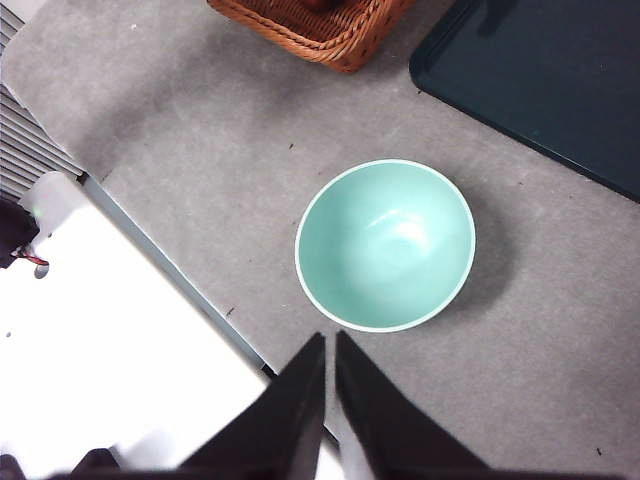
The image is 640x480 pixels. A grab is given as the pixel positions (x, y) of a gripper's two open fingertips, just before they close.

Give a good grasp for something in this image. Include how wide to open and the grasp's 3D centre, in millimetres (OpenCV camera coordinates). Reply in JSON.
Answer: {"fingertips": [[385, 154], [390, 227]], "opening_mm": 65, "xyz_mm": [47, -39, 355]}

